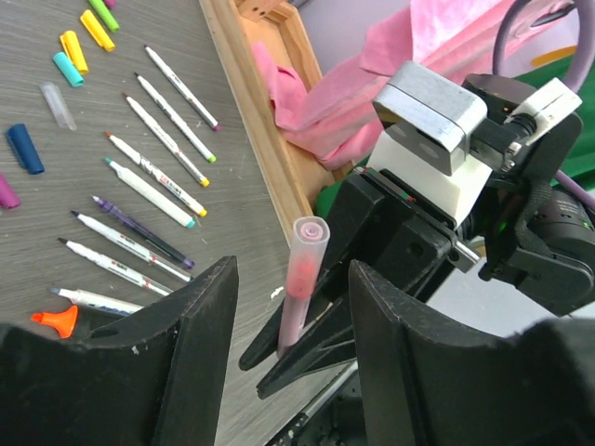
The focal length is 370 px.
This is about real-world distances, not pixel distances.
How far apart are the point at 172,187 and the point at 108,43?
0.558ft

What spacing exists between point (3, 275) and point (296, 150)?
0.462 m

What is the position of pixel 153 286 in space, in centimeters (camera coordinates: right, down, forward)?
(-13.9, 6.0, 35.0)

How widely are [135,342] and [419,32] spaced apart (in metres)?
0.328

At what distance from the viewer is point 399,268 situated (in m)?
0.175

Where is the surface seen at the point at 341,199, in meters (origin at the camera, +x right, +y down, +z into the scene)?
(0.023, -0.013, 0.189)

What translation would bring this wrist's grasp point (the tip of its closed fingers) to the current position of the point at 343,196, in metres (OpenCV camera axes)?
(0.026, -0.031, 0.039)

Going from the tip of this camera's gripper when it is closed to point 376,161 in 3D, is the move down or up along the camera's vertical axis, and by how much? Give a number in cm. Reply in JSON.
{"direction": "up", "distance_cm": 5.2}

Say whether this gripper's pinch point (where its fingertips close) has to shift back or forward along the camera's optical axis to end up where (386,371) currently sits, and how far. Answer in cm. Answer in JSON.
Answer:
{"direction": "back", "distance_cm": 6.4}

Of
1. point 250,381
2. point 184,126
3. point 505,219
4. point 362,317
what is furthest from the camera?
point 184,126

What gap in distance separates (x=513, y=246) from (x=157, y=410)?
0.769 feet

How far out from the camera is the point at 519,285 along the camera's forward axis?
239 mm

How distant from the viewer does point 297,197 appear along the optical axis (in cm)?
53.0

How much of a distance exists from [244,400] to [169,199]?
238mm

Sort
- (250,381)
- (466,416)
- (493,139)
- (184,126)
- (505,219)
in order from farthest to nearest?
(184,126), (250,381), (505,219), (493,139), (466,416)

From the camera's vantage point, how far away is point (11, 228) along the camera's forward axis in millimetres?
277

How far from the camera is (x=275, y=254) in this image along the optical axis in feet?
1.716

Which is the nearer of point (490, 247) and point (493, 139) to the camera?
point (493, 139)

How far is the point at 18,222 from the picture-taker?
282 millimetres

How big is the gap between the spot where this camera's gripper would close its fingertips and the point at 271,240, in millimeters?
379

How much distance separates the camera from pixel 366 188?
0.604 feet

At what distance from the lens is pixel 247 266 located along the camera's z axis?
47.0cm

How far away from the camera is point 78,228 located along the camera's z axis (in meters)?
0.317

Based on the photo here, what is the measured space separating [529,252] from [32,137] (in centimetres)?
39.4

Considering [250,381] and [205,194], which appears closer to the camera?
[250,381]

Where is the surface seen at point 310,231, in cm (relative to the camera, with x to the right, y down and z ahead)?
(0.4, 0.3, 12.6)

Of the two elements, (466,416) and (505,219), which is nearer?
(466,416)
